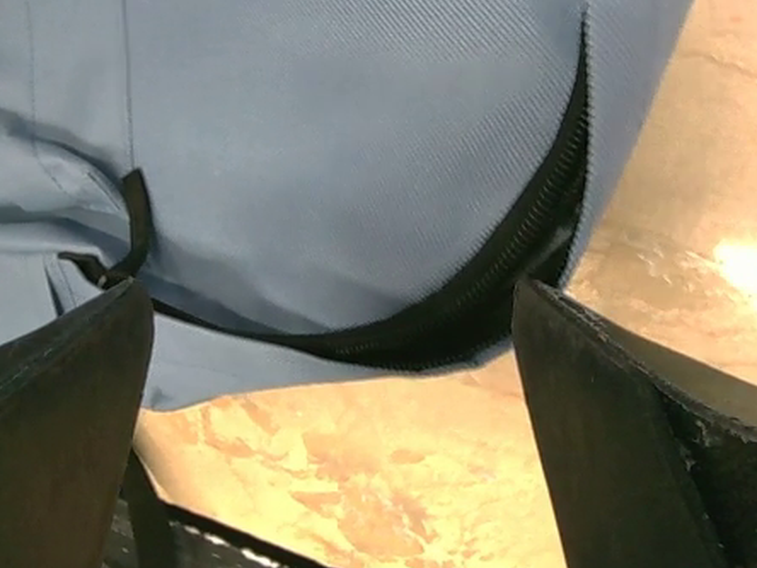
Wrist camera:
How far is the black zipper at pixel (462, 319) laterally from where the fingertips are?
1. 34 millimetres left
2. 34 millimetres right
2. 34 millimetres right
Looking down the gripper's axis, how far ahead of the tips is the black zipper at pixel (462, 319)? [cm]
1.0 centimetres
